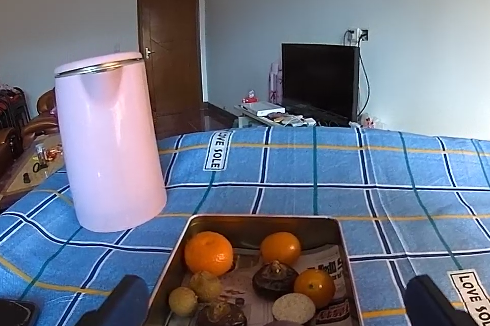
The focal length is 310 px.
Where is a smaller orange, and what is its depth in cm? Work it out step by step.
Position in the image: (314, 282)
Opposite edges: (299, 274), (332, 298)
Apparent span = √((332 − 299)² + (298 − 274)²) = 41 px
Physical span ≈ 3.3 cm
Distance from the camera = focal length × physical span ÷ apparent span = 310 × 3.3 ÷ 41 = 25.0 cm
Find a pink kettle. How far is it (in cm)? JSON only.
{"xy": [101, 94], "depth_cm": 29.3}
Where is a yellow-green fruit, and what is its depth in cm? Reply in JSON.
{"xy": [180, 299], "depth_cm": 23.6}
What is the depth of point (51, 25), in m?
2.802
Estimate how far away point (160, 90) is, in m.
4.070
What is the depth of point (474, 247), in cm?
31.9
